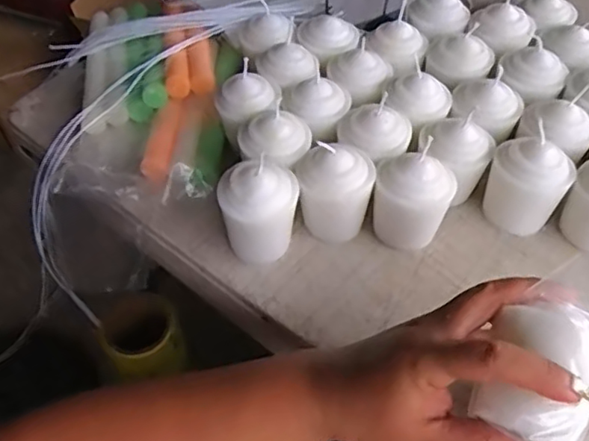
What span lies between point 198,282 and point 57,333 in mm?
844

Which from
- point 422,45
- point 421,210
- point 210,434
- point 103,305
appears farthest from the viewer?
point 103,305

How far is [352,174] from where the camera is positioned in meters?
0.42

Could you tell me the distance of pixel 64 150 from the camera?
52.6cm

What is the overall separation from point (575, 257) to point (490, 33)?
216mm

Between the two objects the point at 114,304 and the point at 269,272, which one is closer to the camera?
the point at 269,272

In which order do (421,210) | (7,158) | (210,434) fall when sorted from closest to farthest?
(210,434) → (421,210) → (7,158)

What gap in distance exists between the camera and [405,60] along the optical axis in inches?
21.08

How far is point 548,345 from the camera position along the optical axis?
0.943 ft

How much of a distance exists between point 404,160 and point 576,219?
0.446 feet

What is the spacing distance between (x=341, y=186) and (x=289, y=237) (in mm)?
64

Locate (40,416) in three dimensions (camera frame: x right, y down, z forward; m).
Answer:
(-0.150, 0.115, 0.335)

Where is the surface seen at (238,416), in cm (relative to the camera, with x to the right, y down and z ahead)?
(-3.2, 10.9, 32.5)

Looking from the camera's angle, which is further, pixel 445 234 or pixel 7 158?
pixel 7 158

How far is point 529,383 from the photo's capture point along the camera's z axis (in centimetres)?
27.4

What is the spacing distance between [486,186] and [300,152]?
153 mm

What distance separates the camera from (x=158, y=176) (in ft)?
1.61

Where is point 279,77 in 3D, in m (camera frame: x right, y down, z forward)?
(-0.014, -0.127, 0.512)

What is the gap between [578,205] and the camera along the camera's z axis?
0.44m

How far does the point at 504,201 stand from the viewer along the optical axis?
45.7 cm

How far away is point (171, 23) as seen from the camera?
0.58 meters

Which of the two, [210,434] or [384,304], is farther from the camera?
[384,304]

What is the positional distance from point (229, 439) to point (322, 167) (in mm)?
196
